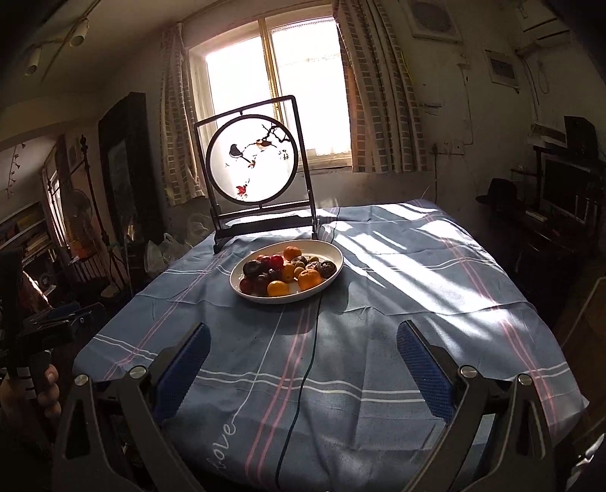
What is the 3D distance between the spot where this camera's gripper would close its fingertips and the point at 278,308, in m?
0.32

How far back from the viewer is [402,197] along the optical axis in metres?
1.29

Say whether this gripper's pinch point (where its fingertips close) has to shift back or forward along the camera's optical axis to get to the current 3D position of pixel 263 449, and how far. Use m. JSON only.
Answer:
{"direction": "forward", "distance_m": 0.053}

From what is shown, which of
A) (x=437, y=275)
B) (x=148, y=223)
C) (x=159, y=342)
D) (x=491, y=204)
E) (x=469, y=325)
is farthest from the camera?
(x=148, y=223)

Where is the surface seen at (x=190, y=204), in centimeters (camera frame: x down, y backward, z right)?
(-39.7, -156.9, -85.2)

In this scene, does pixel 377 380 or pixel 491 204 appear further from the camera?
pixel 491 204

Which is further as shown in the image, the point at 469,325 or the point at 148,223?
the point at 148,223

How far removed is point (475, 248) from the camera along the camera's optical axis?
18.29 inches

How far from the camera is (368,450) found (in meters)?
0.17

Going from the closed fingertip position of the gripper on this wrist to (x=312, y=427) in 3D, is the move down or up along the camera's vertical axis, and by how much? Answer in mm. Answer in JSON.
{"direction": "down", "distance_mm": 144}

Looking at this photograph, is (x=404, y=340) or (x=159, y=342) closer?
(x=404, y=340)

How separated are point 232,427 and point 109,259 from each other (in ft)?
8.24

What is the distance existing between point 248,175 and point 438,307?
65.6 cm

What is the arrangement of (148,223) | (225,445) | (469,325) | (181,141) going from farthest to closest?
(148,223)
(181,141)
(469,325)
(225,445)

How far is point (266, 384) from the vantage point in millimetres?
278

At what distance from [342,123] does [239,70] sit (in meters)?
0.84

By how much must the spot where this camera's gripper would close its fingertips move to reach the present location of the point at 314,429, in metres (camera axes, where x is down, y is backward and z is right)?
(0.145, -0.069, 0.009)

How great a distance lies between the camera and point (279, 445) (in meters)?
0.19

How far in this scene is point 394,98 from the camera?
94.3cm

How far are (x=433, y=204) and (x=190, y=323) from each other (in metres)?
0.88

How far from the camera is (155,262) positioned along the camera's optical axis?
129.5 cm

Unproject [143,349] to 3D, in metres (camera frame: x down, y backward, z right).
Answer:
(0.183, -0.358, -0.321)

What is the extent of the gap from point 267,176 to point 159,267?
41.91 inches

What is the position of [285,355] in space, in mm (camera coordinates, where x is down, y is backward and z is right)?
(145, -325, -29)

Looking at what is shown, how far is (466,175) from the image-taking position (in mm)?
1129

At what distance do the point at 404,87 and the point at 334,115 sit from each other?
48.0 cm

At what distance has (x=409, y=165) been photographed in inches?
42.74
